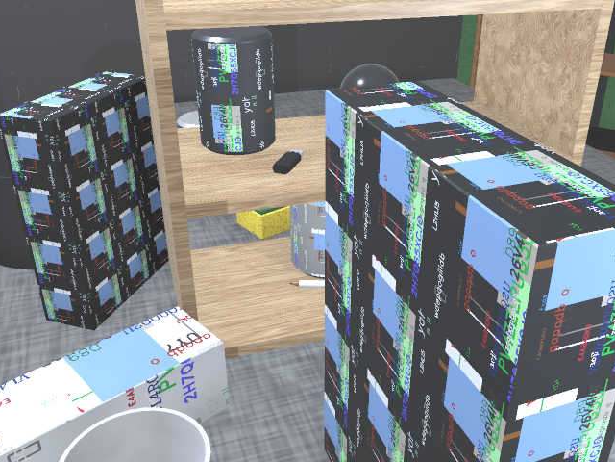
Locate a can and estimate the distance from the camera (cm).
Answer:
(234,89), 58.5 cm

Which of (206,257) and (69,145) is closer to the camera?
(69,145)

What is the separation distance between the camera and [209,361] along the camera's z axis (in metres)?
0.51

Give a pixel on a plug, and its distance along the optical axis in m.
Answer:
[287,162], 0.578 m

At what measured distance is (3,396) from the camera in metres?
0.46

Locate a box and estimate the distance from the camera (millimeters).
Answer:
(87, 193), 602 millimeters

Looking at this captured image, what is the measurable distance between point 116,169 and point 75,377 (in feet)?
0.76

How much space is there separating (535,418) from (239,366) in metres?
0.38

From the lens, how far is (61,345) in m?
0.62

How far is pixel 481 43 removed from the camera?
73.7 centimetres

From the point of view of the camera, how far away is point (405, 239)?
30.1cm

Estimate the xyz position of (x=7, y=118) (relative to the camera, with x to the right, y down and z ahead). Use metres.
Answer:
(-0.255, -0.095, 0.557)

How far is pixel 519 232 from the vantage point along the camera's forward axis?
21.5 cm

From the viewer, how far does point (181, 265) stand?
0.55 meters

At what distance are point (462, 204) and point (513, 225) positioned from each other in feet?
0.10

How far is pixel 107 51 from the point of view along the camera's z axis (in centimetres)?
123.5

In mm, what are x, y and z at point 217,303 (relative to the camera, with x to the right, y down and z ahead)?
(-92, 74, 662)

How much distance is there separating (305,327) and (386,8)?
0.30 metres

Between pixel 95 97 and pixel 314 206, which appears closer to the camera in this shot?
pixel 95 97

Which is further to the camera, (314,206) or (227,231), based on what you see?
(227,231)
